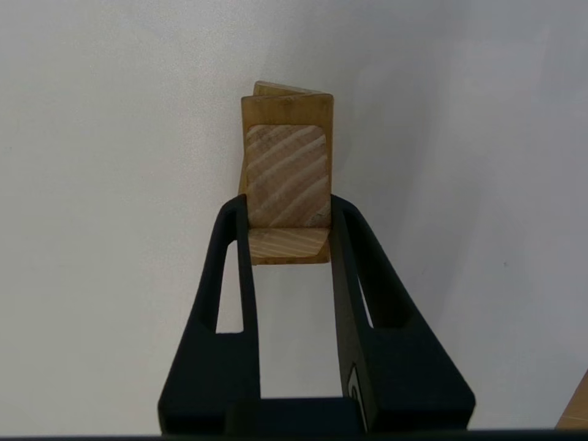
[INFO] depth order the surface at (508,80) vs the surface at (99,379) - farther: The surface at (99,379)
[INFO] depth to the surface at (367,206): 18.3 centimetres
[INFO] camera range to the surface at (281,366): 21.6 centimetres
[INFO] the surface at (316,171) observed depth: 11.5 centimetres
